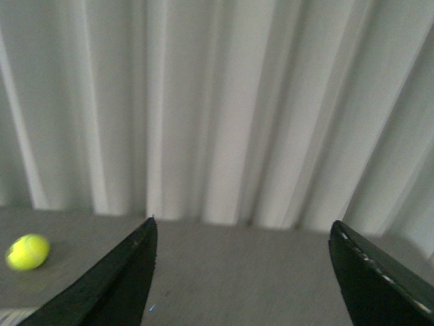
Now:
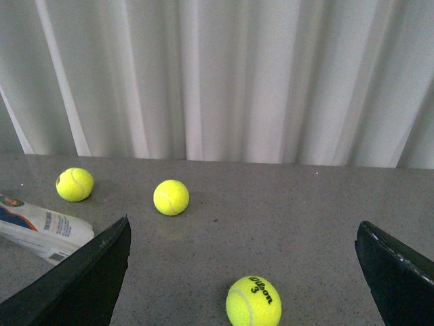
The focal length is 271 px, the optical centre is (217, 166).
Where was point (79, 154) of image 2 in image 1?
[36, 206]
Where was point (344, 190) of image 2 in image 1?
[289, 258]
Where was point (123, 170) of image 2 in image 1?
[81, 228]
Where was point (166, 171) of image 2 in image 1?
[125, 231]
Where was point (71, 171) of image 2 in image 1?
[26, 240]
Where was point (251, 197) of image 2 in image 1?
[204, 265]
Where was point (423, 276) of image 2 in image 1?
on the gripper
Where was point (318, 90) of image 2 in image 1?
[271, 164]
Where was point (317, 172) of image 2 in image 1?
[266, 237]
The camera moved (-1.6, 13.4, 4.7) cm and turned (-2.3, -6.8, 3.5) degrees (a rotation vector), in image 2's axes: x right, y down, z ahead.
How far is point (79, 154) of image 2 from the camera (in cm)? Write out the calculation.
Match in image 1: (36, 206)
Lens distortion: small
Without the rotation = (36, 206) rotated by (2.3, 6.8, -3.5) degrees = (82, 202)
Disparity in y = 202 - 154 = 48 px
Pixels from centre = 202 - 166 = 36 px
Depth = (focal length * move down - pixels from centre * move ahead) / disparity = (271 * 13.4 - 36 * 4.7) / 48 = (3631.4 - 169.2) / 48 = 3462.2 / 48 = 72.1 cm
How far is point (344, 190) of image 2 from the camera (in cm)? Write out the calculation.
Match in image 1: (289, 258)
Lens distortion: small
Without the rotation = (289, 258) rotated by (2.3, 6.8, -3.5) degrees = (329, 244)
Disparity in y = 244 - 190 = 54 px
Pixels from centre = 244 - 166 = 78 px
Depth = (focal length * move down - pixels from centre * move ahead) / disparity = (271 * 13.4 - 78 * 4.7) / 54 = (3631.4 - 366.6) / 54 = 3264.8 / 54 = 60.5 cm
